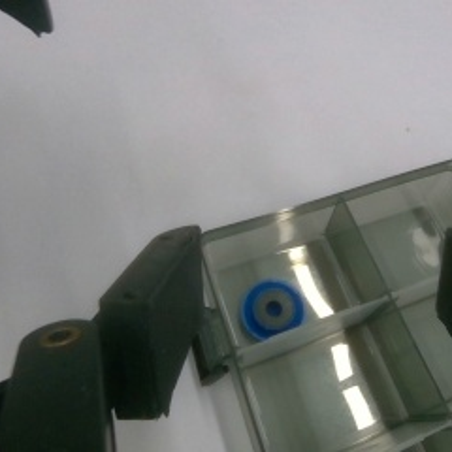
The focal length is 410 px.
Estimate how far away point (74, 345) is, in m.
0.062
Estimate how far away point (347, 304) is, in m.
0.200
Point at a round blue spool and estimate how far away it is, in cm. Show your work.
Pixel: (272, 309)
Endpoints: (241, 319), (300, 295)
Size in the image = √((300 − 241)² + (319 − 295)²) = 64 px
Real size ≈ 2.9 cm
Distance = focal length × real size ÷ size in the image = 410 × 2.9 ÷ 64 = 18.6 cm
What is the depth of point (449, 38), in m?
0.297
